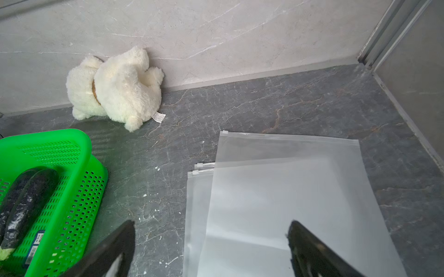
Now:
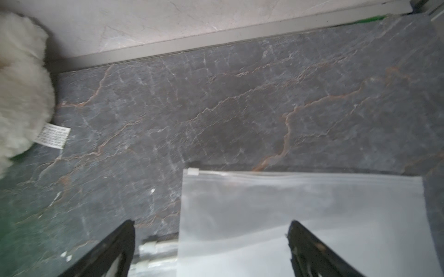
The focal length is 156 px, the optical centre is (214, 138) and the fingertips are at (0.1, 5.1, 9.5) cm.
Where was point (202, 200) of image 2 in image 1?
[228, 144]
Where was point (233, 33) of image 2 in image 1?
[251, 75]
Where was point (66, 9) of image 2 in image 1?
[175, 65]
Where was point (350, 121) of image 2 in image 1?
[314, 113]
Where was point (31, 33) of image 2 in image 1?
[160, 74]
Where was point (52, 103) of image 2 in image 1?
[160, 103]
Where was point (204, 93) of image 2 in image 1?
[233, 100]
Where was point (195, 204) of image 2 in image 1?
[224, 147]
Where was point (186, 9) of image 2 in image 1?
[227, 65]
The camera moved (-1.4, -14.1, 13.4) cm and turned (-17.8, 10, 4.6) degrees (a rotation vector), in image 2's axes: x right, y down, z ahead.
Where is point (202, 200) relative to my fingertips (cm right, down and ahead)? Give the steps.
Same point in image 1: (228, 144)
Lens distortion: small
Corrected for the turn = (228, 144) rotated by (17.8, -10, -4.6) degrees = (199, 94)
Parallax in y = 94 - 200 = -106 px
Pixels from centre = 94 - 138 = -44 px
Depth = (focal length · move down - pixels from centre · move ahead) / parallax = (156 · (-14.1) - (-44) · 13.4) / (-106) = (-2199.6 - (-589.6)) / (-106) = -1610 / (-106) = 15.2 cm
Right of the camera ≈ -1.1 cm
Down from the camera ≈ 5.6 cm
Offset = (right, down, depth) - fingertips = (-1.1, 5.6, 15.2) - (0.1, 5.1, 9.5) = (-1.2, 0.5, 5.7) cm
Between the fingers? no
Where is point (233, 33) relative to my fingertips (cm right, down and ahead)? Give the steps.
Same point in image 1: (251, 75)
Lens distortion: small, but non-square pixels can throw off triangulation
Depth by eye ≈ 21.1 cm
Right of the camera ≈ 2.7 cm
Down from the camera ≈ -13.4 cm
Offset = (right, down, depth) - fingertips = (2.7, -13.4, 21.1) - (0.1, 5.1, 9.5) = (2.6, -18.5, 11.6) cm
Between the fingers? no
